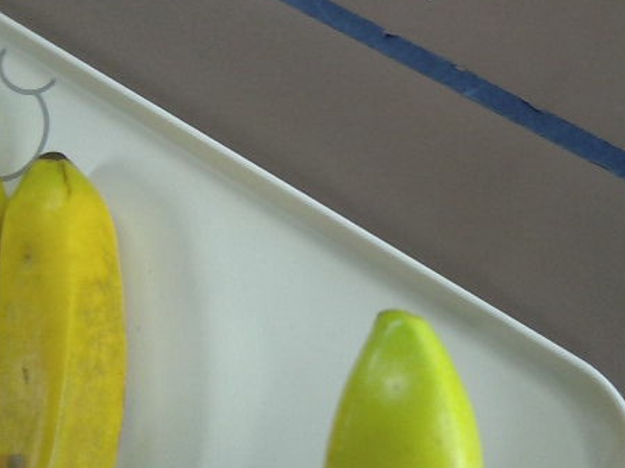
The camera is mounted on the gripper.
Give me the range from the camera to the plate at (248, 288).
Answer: roughly 9.6 in
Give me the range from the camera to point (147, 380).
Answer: roughly 9.7 in
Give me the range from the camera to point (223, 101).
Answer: roughly 10.4 in
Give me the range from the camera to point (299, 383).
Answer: roughly 9.2 in
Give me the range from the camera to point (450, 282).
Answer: roughly 8.8 in
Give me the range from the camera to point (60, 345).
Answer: roughly 8.7 in
